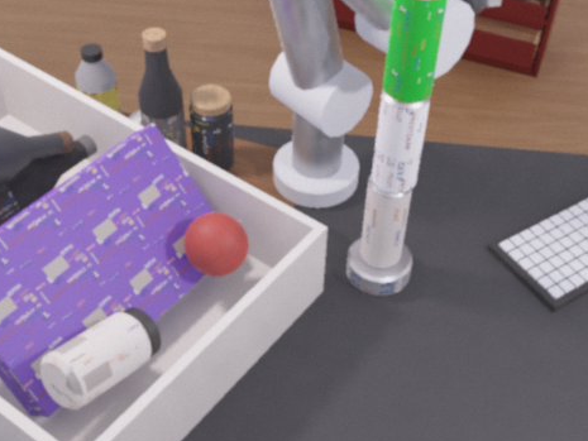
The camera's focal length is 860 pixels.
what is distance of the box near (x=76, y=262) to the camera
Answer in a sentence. The estimated depth of the box near (x=76, y=262) from the camera is 38.9 inches.
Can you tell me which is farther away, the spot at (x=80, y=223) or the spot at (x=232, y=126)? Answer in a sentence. Of the pair the spot at (x=80, y=223) and the spot at (x=232, y=126), the one farther out is the spot at (x=232, y=126).
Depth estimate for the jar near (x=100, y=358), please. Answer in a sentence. The range from the camera to the jar near (x=100, y=358) is 35.9 inches.
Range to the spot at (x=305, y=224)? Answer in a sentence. In this image, the depth of the spot at (x=305, y=224) is roughly 41.0 inches.
